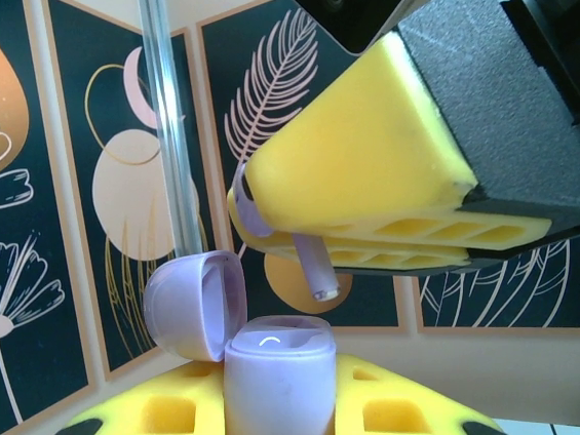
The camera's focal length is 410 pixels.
Relative to the camera, the spot at pixel (356, 247) sits at a depth of 95 millimetres.
Relative to the camera, the lilac case at (278, 400) sits at a depth of 63 millimetres.
Relative to the camera, the spot at pixel (296, 417) sits at a depth of 63 millimetres.
Relative to the camera, the spot at pixel (571, 10) sits at a depth of 94 millimetres.
Relative to the camera, the spot at pixel (272, 155) sits at a depth of 78 millimetres.
Relative to the camera, the spot at pixel (489, 409) sits at a depth of 659 millimetres.
As the crow flies, the lilac case at (278, 400) to the spot at pixel (571, 10) is 104 millimetres.
The distance between the lens and the spot at pixel (567, 324) is 610 millimetres.
